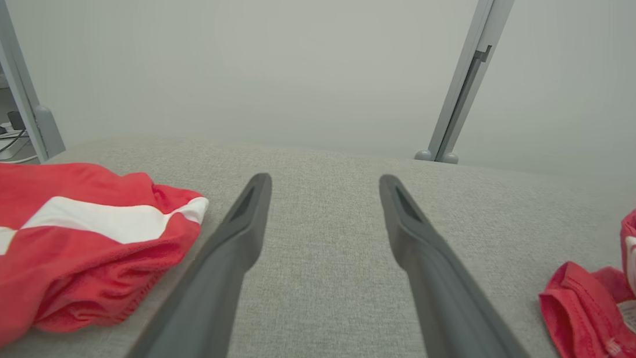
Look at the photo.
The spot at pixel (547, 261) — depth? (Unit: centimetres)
24.9
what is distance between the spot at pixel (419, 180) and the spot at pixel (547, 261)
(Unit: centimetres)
15.4
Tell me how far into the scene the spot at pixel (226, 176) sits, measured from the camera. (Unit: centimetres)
32.4
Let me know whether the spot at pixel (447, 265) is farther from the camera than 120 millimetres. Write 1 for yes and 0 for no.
0
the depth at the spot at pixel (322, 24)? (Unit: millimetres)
551
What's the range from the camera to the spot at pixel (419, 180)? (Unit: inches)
14.0
